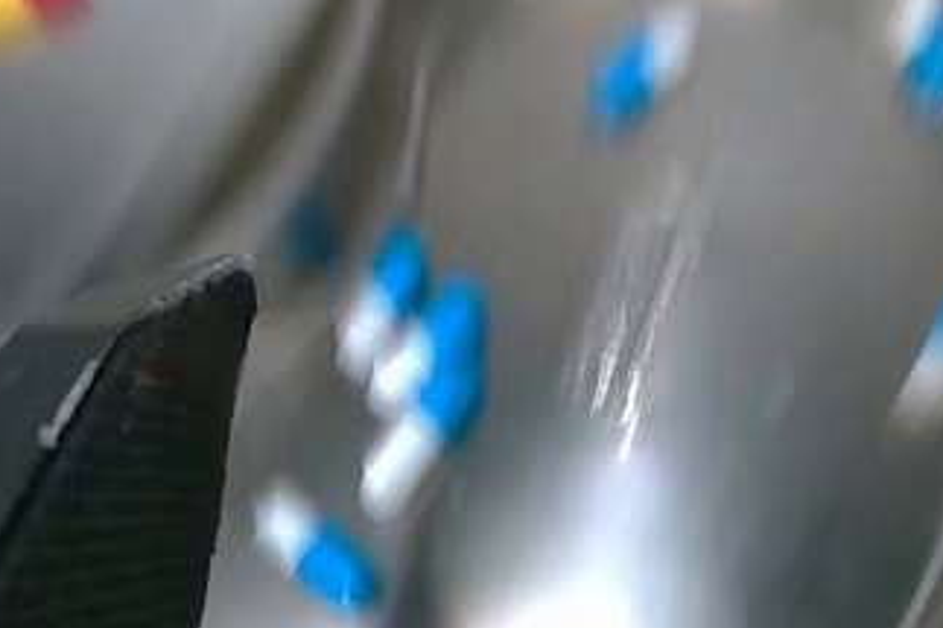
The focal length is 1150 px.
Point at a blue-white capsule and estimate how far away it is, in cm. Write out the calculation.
Location: (395, 281)
Edge pixels: (348, 373), (420, 235)
Apparent size = sqrt((420 - 348)^2 + (373 - 235)^2) = 156 px
True size ≈ 2.4 cm
Distance from the camera = focal length * true size / apparent size = 1150 * 2.4 / 156 = 17.7 cm
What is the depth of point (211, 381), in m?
0.088
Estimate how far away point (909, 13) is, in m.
0.193
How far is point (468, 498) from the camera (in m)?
0.158
